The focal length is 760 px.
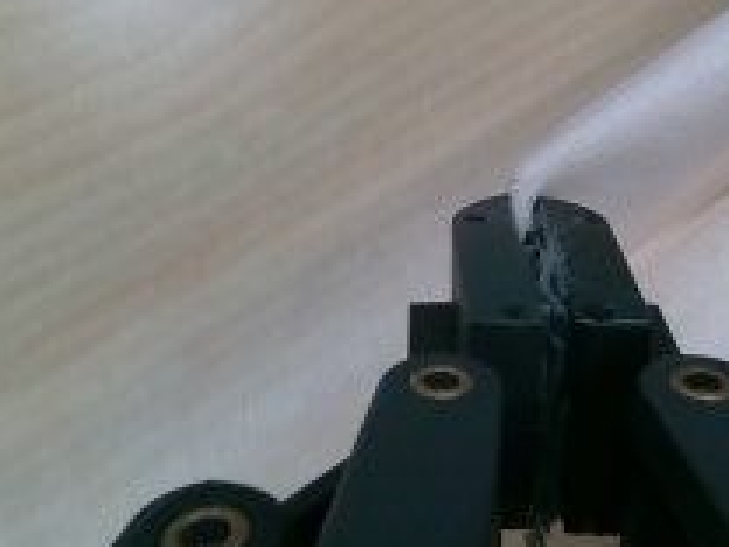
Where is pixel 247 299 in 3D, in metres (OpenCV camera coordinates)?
(-0.020, 0.005, 0.137)

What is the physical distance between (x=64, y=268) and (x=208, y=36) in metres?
0.06

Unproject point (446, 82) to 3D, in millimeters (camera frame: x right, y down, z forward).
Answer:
(18, -41, 162)

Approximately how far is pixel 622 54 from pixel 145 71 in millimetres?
105

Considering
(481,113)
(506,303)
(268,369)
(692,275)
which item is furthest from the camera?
(481,113)

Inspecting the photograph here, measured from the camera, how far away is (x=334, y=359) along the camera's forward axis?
0.432 feet

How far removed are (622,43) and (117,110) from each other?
0.11 metres

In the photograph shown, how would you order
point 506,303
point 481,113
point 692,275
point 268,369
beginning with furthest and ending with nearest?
point 481,113, point 268,369, point 692,275, point 506,303

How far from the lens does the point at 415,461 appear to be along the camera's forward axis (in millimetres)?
63

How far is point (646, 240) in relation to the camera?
0.11 meters

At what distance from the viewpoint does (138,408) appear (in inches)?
5.01

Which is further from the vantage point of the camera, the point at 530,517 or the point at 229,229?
the point at 229,229

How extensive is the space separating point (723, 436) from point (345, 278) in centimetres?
8.5

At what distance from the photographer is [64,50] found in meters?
0.16

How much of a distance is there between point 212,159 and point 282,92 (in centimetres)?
2.1

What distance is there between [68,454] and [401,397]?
0.241 feet

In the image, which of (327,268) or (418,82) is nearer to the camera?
(327,268)

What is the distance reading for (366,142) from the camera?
15.4 cm

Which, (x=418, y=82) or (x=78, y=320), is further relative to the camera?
(x=418, y=82)

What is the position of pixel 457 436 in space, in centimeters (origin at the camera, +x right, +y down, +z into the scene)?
(0.8, 1.4, 6.6)

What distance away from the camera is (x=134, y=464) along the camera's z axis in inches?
4.84

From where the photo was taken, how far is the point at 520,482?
0.272 feet

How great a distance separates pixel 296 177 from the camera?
0.15 metres
